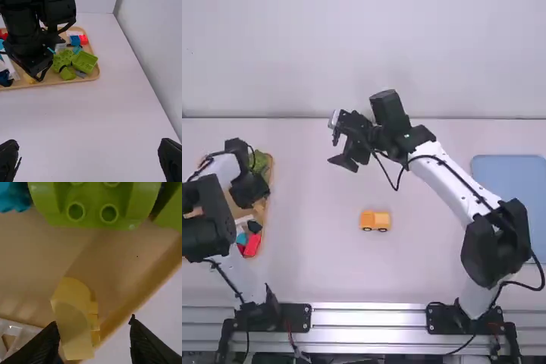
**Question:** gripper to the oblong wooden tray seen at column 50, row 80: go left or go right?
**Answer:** Left.

